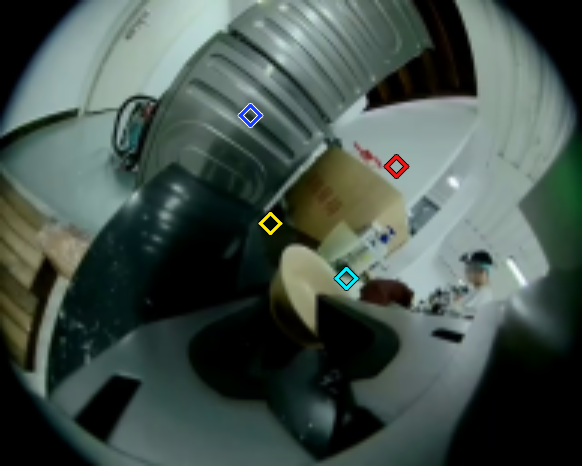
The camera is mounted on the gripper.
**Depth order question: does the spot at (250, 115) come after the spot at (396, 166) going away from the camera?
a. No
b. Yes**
a.

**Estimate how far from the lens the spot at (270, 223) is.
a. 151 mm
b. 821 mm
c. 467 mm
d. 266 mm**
d.

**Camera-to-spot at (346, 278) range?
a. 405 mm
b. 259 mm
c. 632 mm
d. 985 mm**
a.

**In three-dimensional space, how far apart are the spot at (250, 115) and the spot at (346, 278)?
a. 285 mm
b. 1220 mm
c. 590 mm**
c.

